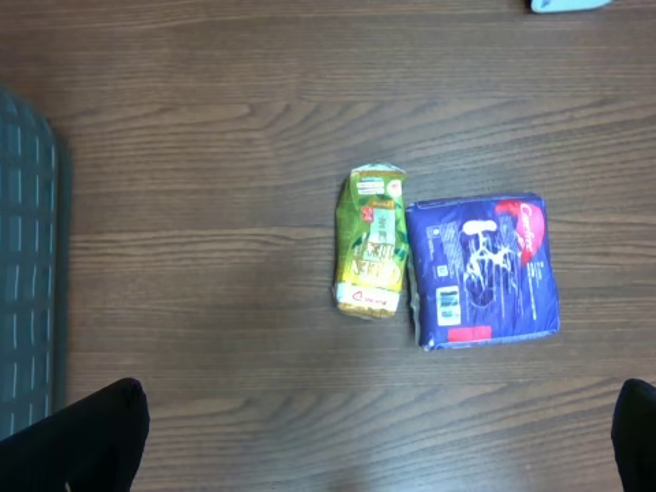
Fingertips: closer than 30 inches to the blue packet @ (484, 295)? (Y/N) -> Y
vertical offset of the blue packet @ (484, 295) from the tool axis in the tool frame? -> 5.1 inches down
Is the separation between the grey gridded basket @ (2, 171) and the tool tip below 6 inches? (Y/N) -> N
